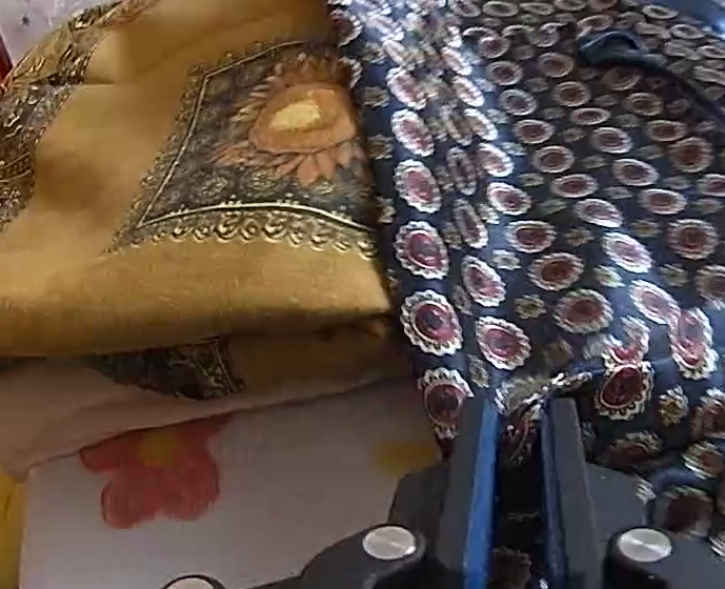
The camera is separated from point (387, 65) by 18.6 centimetres.
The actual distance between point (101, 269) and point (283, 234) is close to 4.4 centimetres.
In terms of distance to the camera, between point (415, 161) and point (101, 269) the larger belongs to point (415, 161).
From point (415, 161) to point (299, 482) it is 8.8 centimetres.
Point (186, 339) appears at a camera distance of 14.3 centimetres.
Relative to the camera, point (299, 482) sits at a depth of 15.8 centimetres.
